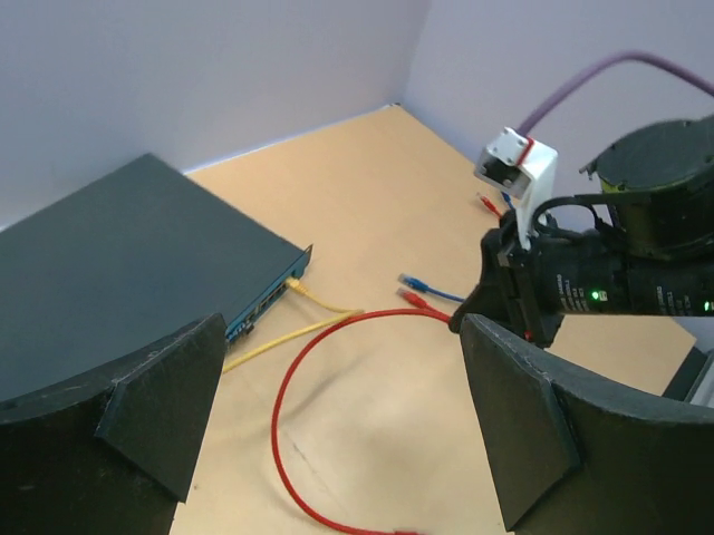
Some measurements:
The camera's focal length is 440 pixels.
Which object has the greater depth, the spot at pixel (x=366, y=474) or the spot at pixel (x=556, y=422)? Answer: Probably the spot at pixel (x=366, y=474).
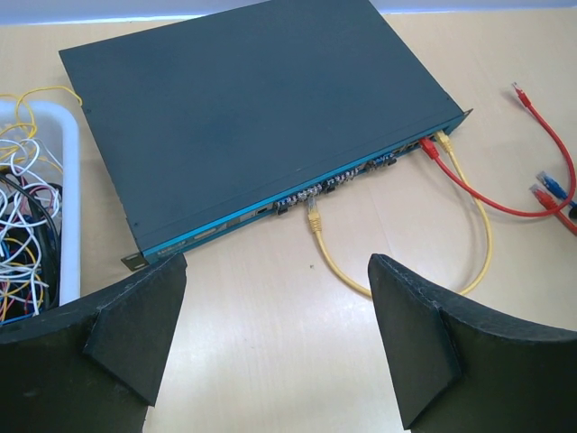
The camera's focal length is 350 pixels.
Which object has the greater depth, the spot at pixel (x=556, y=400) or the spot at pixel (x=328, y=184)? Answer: Probably the spot at pixel (x=328, y=184).
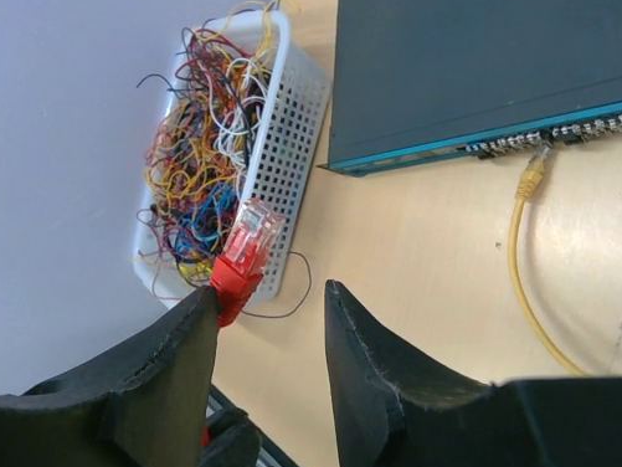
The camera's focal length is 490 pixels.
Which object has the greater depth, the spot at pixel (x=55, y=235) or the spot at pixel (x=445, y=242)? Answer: Probably the spot at pixel (x=55, y=235).
